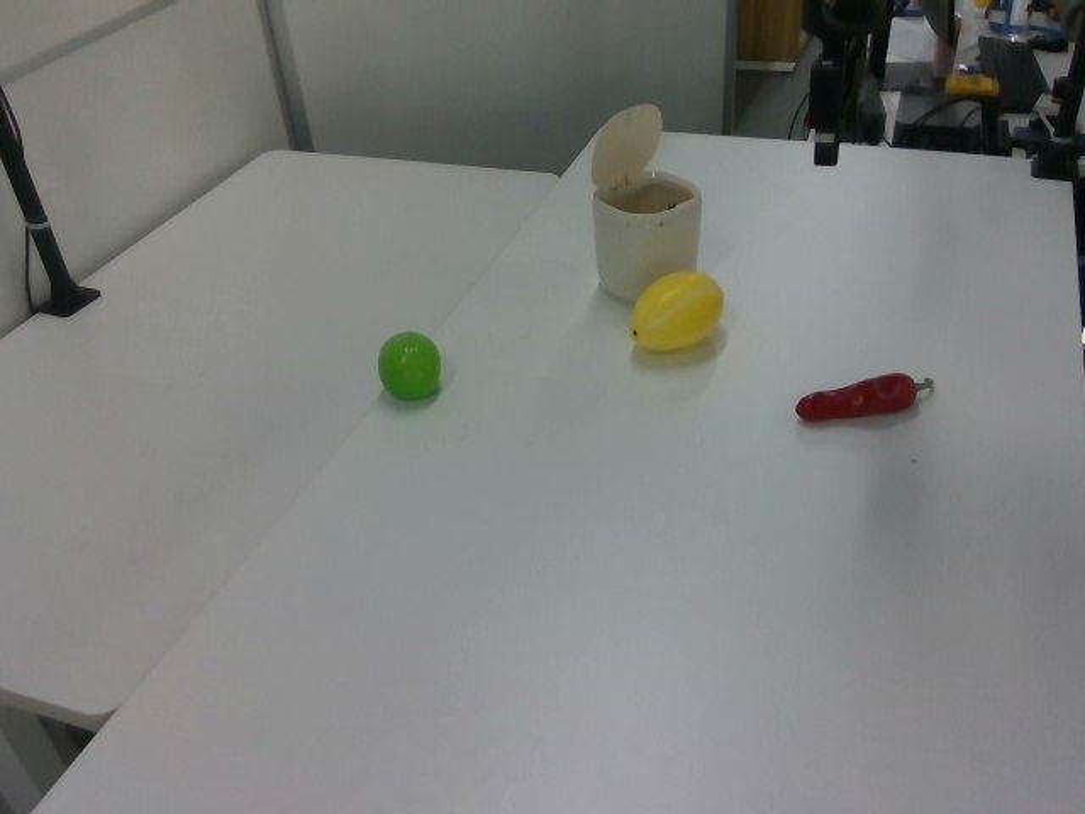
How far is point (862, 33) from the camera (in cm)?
91.5
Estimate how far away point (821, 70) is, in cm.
91.1
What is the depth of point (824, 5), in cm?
90.8
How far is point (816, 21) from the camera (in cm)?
92.2
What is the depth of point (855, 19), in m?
0.907
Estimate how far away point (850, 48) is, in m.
0.939
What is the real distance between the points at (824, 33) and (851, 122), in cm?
14.1
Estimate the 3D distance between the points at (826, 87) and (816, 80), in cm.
1.6
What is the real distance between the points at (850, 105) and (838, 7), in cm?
14.5
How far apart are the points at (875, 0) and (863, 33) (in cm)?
2.8
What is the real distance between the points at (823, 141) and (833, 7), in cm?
11.7
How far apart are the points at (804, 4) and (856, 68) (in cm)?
7.5
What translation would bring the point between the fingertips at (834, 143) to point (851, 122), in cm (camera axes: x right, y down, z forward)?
2.4, -2.7, 2.6
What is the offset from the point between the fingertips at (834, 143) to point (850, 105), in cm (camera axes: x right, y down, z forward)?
2.0, -4.1, 1.6
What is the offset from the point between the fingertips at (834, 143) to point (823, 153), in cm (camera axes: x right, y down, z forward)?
-2.4, 2.1, -4.6
